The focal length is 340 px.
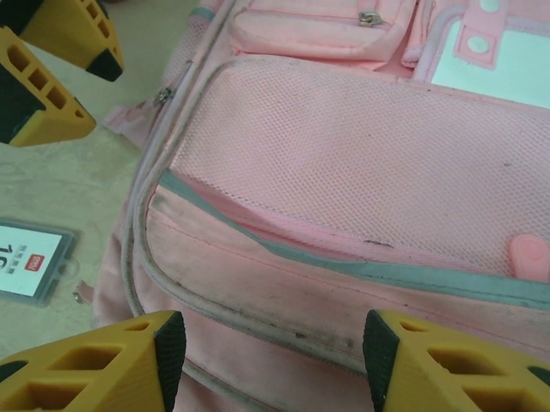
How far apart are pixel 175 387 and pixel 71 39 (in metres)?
0.230

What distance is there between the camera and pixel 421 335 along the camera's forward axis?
0.075 m

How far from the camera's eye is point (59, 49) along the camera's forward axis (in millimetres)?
226

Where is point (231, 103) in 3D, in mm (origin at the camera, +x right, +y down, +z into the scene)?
(-23, -56, 187)

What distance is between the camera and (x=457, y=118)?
0.173m

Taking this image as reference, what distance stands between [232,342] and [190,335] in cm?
1.9

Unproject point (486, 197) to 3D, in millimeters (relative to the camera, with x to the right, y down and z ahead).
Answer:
(96, -3, 151)

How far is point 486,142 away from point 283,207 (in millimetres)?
105

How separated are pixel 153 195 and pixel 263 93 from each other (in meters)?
0.081

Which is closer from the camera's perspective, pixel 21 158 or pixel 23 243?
pixel 23 243

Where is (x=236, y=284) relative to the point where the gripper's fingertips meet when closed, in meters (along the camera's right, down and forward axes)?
(-0.016, 0.000, 0.048)

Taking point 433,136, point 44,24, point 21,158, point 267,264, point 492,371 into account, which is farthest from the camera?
point 21,158

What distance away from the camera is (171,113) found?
0.698ft

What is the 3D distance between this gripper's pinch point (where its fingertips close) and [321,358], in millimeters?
42

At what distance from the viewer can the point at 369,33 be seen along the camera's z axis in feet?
0.694

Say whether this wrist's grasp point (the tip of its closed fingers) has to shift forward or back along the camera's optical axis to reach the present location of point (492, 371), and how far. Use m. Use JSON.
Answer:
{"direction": "back", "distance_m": 0.031}

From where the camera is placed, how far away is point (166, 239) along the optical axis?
0.156m

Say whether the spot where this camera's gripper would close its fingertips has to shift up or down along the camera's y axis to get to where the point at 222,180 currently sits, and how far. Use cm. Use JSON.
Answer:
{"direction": "up", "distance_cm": 4.5}

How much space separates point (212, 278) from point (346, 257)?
58 mm

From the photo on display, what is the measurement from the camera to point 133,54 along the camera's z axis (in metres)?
0.351

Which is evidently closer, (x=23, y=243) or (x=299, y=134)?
(x=299, y=134)

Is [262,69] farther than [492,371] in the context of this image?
Yes

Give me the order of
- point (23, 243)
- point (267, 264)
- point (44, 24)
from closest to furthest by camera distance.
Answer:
point (267, 264)
point (44, 24)
point (23, 243)

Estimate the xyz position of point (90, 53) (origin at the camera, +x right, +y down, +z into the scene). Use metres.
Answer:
(-0.124, -0.102, 0.227)

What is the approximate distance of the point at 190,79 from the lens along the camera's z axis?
228 millimetres

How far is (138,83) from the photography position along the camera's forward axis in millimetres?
330

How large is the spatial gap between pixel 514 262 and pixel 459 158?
5.3 centimetres
